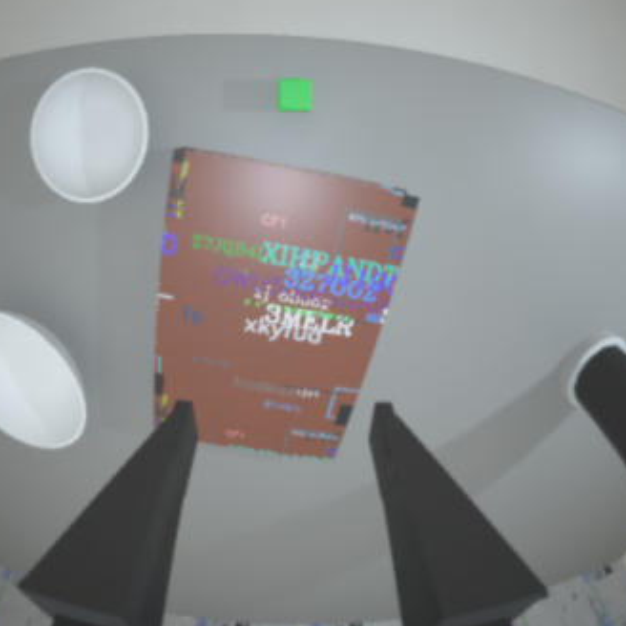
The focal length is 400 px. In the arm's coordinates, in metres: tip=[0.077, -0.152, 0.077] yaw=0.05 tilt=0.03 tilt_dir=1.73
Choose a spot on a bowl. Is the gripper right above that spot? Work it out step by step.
Bowl: pixel (90, 134)
Where the gripper would land: (285, 272)
Error right in the image: about -0.149 m
Error up in the image: about 0.102 m
Image right, in the arm's axes = (cos(yaw), sin(yaw)) = (cos(0.05), sin(0.05)) = (0.999, 0.050)
Image up, in the arm's axes = (-sin(yaw), cos(yaw)) = (-0.050, 0.999)
Move = error right * image right + error up * image up = -0.149 * (0.999, 0.050) + 0.102 * (-0.050, 0.999) = (-0.154, 0.094) m
New position = tip + move = (0.077, -0.152) + (-0.154, 0.094) = (-0.077, -0.058) m
Distance to move = sqrt((-0.154)^2 + 0.094^2) = 0.180 m
Lined up (within 0.02 m)? 0.180 >= 0.02, so no
